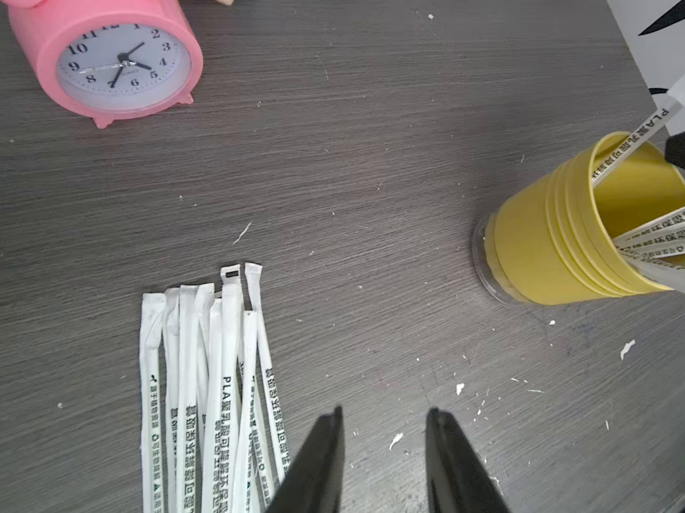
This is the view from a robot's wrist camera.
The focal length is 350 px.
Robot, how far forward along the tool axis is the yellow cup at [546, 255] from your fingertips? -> 18.0 cm
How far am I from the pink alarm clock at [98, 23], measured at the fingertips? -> 27.2 cm
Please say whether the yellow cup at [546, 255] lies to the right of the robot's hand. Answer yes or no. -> yes
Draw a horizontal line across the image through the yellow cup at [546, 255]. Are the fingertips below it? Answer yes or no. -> yes
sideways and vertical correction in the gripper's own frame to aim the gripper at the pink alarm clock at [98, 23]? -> 17.3 cm to the left / 9.9 cm up
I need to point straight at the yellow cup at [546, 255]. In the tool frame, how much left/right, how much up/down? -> 13.2 cm to the right / 5.2 cm down
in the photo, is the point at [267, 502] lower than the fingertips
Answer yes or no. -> yes
